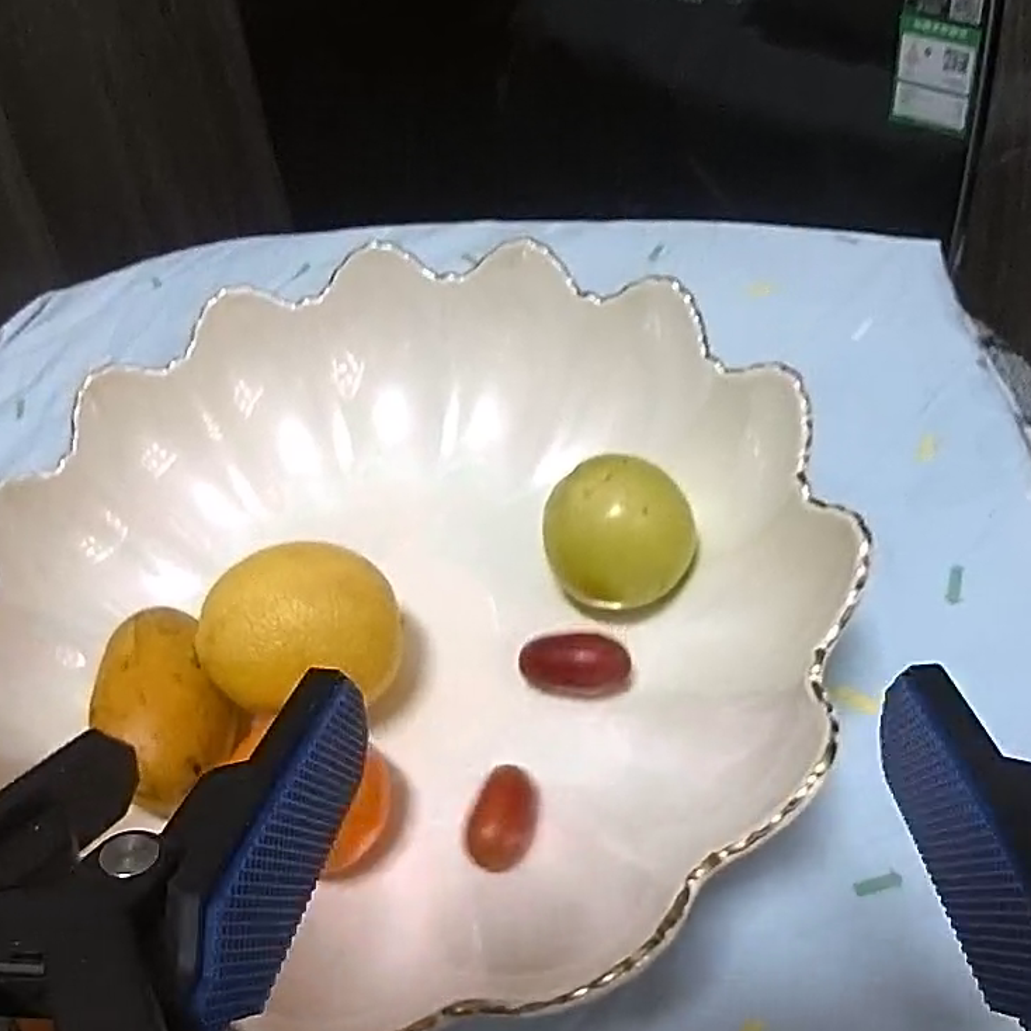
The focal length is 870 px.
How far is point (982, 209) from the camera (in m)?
0.46
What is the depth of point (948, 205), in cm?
46.7
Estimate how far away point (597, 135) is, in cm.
55.4
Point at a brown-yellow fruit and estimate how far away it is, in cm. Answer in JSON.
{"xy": [153, 698], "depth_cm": 21.9}
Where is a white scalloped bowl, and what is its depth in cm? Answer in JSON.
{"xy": [402, 413], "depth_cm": 32.7}
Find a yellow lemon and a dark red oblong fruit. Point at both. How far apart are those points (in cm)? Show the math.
Yellow lemon: at (294, 610), depth ≈ 22.3 cm
Dark red oblong fruit: at (558, 660), depth ≈ 25.0 cm
Difference in the image plane ≈ 7.3 cm
Depth difference = 25.0 - 22.3 = 2.7 cm
Total distance = sqrt(difference in the image plane^2 + depth difference^2) = sqrt(7.3^2 + 2.7^2) = 7.8 cm
